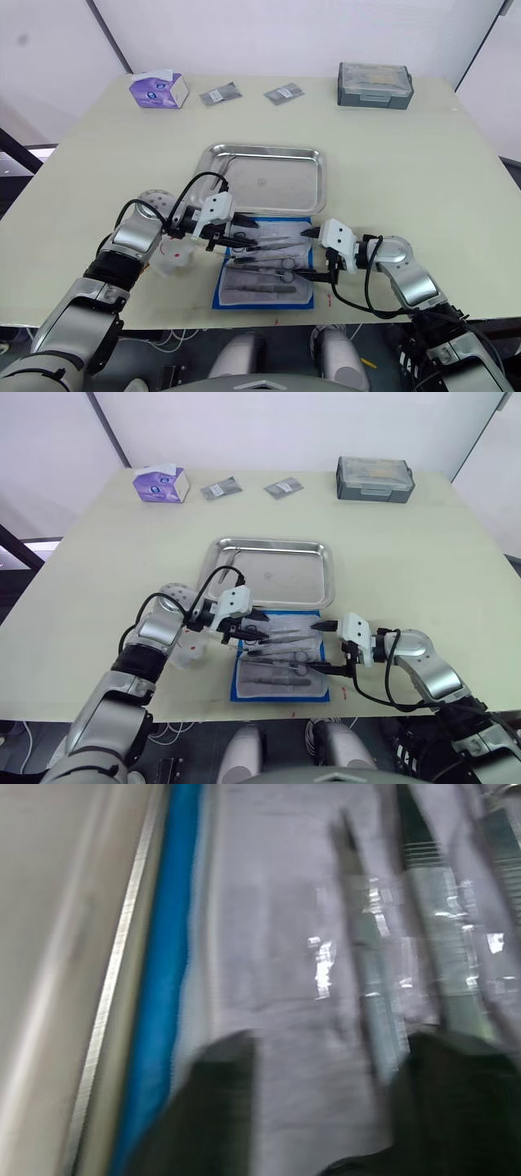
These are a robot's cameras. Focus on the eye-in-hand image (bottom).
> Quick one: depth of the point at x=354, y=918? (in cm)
12.6 centimeters
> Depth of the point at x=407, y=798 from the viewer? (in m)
0.144 meters
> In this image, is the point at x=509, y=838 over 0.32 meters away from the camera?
Nope
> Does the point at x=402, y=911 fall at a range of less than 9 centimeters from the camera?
Nope
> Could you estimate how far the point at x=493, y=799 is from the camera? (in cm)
14.8 centimeters
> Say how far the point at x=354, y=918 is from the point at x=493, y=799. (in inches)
2.6 inches
